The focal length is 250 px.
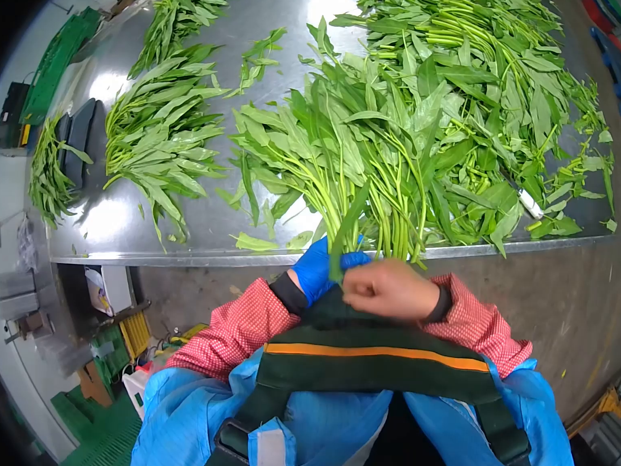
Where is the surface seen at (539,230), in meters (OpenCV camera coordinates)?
(0.521, -0.011, 0.386)

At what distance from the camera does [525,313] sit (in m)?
0.947

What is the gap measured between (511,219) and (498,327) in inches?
10.36

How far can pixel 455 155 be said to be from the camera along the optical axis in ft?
1.251

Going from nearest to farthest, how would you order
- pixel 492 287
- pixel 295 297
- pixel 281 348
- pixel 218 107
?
pixel 281 348
pixel 295 297
pixel 218 107
pixel 492 287

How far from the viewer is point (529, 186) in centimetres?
37.4

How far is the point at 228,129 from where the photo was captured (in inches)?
19.15

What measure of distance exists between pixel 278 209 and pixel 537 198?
58.4 cm

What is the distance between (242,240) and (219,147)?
0.209 metres

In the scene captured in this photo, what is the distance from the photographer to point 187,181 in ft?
1.665

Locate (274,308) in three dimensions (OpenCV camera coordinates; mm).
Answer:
(-49, 98, 313)

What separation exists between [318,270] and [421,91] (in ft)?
1.231

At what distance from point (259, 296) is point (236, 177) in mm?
269

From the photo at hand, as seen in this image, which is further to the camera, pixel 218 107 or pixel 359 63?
pixel 218 107

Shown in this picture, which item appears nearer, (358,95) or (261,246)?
(358,95)

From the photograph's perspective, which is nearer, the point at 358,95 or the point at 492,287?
the point at 358,95

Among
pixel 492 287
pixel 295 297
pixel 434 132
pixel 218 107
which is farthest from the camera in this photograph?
pixel 492 287

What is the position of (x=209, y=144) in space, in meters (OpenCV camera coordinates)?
(-0.231, -0.198, 0.500)

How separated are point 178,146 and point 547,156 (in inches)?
34.09

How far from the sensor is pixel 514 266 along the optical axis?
960 mm

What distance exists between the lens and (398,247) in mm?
412

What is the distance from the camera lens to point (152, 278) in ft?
5.474

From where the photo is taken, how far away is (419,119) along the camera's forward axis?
391 millimetres
